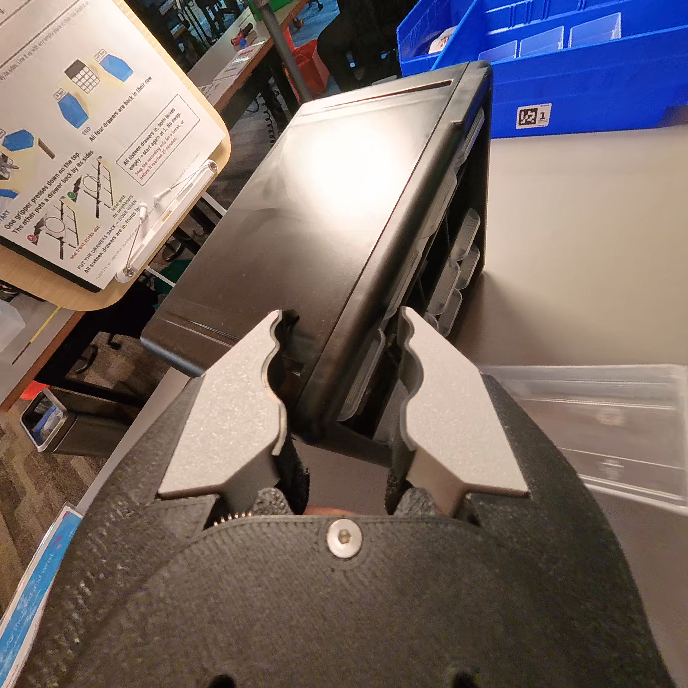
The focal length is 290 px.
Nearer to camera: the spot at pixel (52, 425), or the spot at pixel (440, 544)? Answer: the spot at pixel (440, 544)
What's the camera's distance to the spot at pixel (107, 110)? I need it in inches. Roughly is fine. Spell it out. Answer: thirteen inches
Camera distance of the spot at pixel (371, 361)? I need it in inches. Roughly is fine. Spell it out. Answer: six inches
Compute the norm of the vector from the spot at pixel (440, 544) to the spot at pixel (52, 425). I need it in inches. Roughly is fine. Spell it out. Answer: eighty-five inches
